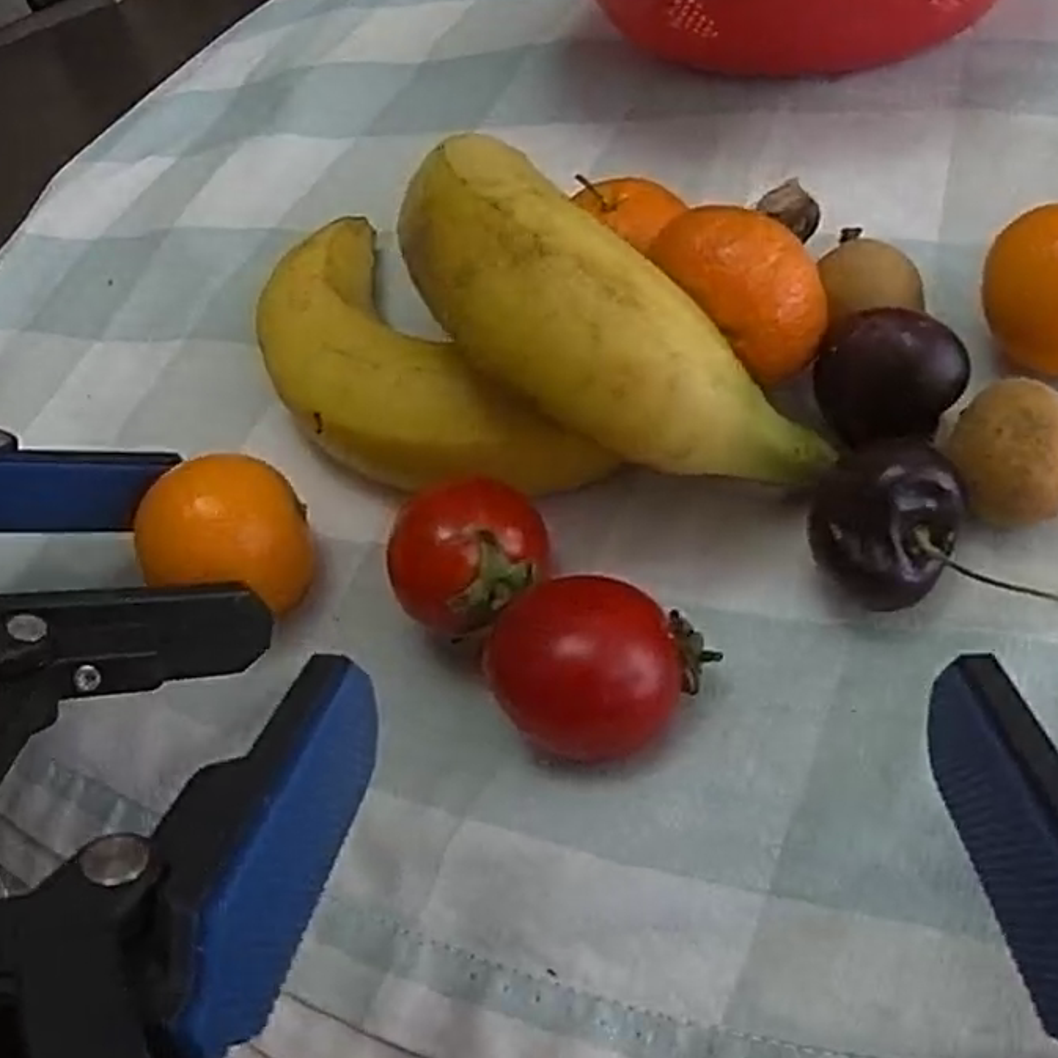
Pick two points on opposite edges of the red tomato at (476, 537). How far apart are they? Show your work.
Real size: about 3.0 cm
Edges: (400, 603), (524, 497)
Apparent size = sqrt((524 - 400)^2 + (603 - 497)^2) = 163 px
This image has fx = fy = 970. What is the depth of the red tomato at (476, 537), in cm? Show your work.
Depth = focal length * real size / apparent size = 970 * 3.0 / 163 = 17.9 cm
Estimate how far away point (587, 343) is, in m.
0.154
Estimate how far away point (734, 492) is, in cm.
19.3
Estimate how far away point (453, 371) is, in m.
0.197
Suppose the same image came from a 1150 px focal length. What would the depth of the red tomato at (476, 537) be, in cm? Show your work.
Depth = focal length * real size / apparent size = 1150 * 3.0 / 163 = 21.2 cm
